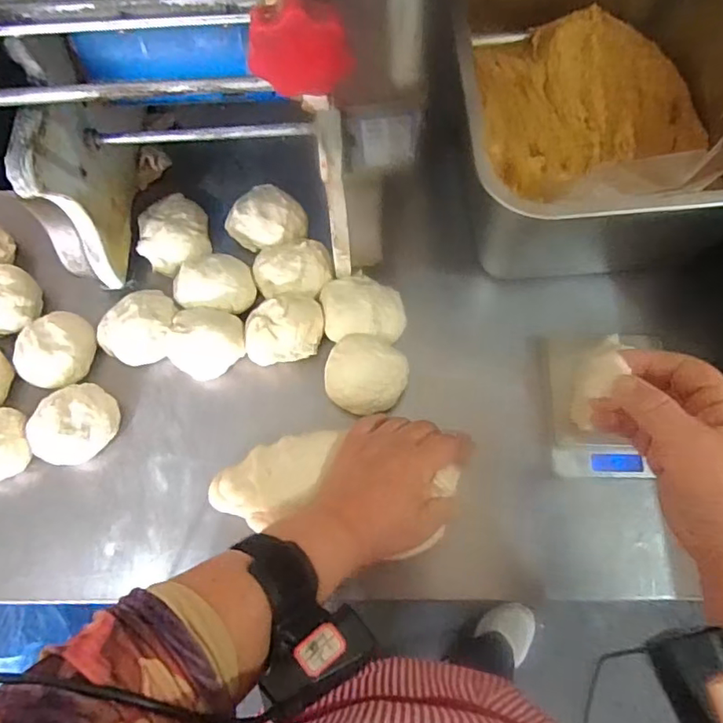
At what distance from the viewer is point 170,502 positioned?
476 millimetres

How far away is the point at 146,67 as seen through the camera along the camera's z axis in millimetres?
442

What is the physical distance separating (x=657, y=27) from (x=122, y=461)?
2.232 feet

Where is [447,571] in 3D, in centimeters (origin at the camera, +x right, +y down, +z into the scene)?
(7.4, 18.1, 49.1)

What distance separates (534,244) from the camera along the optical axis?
1.567 feet

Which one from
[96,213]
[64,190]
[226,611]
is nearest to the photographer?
[226,611]

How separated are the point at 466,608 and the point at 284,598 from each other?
0.953 m

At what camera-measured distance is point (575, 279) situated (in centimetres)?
52.4

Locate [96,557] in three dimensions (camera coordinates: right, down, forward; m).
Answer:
(-0.220, 0.163, 0.470)

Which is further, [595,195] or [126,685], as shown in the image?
[595,195]

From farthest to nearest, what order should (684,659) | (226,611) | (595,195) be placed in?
1. (595,195)
2. (226,611)
3. (684,659)

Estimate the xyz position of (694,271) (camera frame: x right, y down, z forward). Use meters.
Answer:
(0.296, -0.080, 0.505)

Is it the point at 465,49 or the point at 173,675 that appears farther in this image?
the point at 465,49

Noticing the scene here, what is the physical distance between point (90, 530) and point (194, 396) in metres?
0.141

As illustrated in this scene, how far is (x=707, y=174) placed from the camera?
37.6cm

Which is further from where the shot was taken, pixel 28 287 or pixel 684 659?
pixel 28 287

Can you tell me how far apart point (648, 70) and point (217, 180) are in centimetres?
45.0

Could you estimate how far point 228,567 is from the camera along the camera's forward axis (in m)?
0.342

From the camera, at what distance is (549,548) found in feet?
1.565

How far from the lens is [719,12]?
0.506m

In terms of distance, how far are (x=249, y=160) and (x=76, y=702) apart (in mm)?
506

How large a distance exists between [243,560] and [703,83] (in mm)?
585

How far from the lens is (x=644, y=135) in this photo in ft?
1.786
